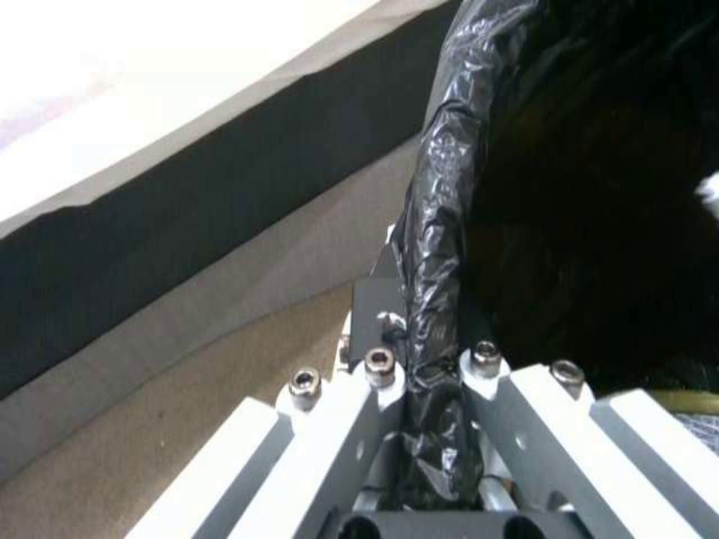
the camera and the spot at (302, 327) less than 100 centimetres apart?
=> yes
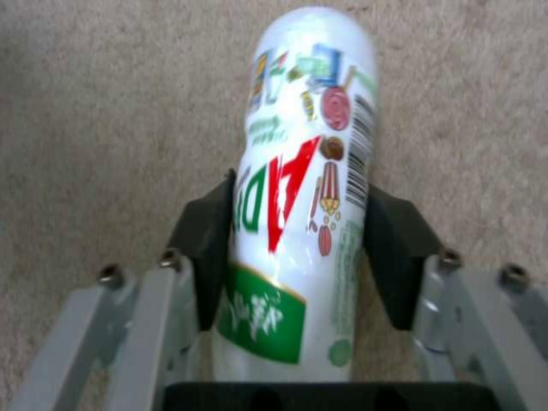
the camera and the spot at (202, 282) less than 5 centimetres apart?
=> no
